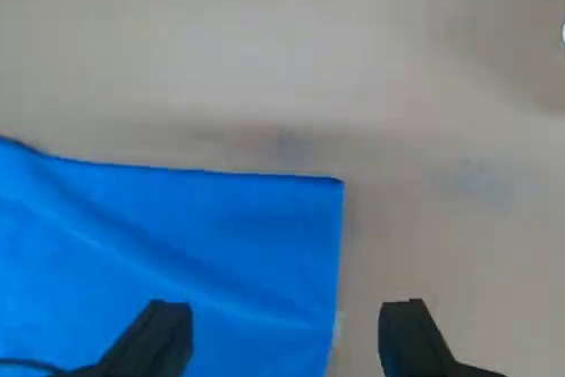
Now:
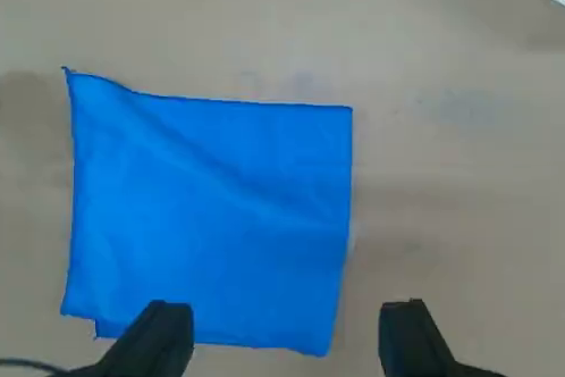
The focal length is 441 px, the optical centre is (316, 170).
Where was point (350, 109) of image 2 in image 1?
[339, 182]
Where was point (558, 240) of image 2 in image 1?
out of view
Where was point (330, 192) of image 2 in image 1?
[310, 282]
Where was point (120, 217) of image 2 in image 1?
[26, 319]
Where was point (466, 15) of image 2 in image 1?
[483, 69]
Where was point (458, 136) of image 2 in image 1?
[465, 214]
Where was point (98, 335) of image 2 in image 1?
out of view
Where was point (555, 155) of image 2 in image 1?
out of view
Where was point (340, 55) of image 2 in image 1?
[328, 112]
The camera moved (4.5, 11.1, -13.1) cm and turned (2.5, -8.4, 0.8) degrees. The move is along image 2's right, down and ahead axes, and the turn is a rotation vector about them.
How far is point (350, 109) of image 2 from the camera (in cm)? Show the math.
Same point in image 1: (339, 182)
Lens distortion: small
With the camera's turn undone = (339, 182) rotated by (-2.5, 8.4, -0.8) degrees = (405, 201)
Disparity in y = 201 − 109 = 92 px
Pixels from centre = 201 − 170 = 31 px
Depth = (focal length × move down − pixels from centre × move ahead) / disparity = (441 × 11.1 − 31 × (-13.1)) / 92 = (4895.1 − (-406.1)) / 92 = 5301.2 / 92 = 57.6 cm
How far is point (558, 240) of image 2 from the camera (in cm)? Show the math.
Same point in image 1: out of view, so can't triangulate
Depth by eye ≈ 59.6 cm
